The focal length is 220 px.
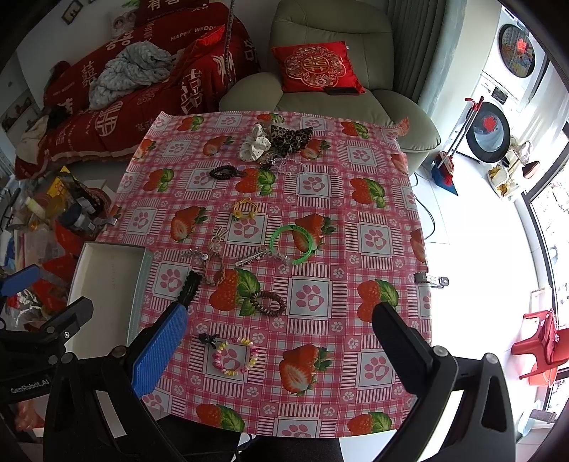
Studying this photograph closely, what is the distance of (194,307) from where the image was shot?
0.34 metres

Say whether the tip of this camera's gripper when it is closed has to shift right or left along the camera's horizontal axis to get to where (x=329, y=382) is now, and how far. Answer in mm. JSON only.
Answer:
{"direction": "right", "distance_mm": 80}

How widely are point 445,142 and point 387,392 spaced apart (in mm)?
1451

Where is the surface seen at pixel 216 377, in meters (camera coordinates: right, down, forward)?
(-0.101, 0.218, 0.294)

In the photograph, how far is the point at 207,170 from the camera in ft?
1.57

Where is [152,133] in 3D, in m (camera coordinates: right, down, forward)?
(-0.399, -0.346, 0.542)

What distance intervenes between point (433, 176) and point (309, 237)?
4.625 ft

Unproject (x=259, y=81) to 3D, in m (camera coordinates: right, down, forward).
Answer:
(-0.091, -0.760, 0.820)

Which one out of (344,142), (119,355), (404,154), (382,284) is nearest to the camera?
(119,355)

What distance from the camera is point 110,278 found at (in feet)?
1.16

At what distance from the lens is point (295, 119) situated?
56.6 cm

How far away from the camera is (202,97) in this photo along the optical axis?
0.86m

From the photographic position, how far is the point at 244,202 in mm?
430

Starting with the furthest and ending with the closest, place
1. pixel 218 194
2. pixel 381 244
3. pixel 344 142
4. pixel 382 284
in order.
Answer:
pixel 344 142
pixel 218 194
pixel 381 244
pixel 382 284

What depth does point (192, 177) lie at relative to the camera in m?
0.47

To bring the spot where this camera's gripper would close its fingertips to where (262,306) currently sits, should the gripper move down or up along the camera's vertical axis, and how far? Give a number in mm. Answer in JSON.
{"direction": "down", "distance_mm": 64}

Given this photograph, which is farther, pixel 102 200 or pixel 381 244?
pixel 102 200

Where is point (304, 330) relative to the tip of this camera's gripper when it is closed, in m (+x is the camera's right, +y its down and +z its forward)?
(0.039, 0.103, 0.198)

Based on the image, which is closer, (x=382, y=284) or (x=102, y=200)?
(x=382, y=284)

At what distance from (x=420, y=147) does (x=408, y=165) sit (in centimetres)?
12.5

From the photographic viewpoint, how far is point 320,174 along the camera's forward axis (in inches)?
18.36

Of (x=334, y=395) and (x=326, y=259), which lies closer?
(x=334, y=395)

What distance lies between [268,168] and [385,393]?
51.0 centimetres

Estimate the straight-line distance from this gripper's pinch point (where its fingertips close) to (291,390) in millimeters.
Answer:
249

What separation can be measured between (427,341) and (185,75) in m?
1.30

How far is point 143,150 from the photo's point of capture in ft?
1.71

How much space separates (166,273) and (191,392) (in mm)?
221
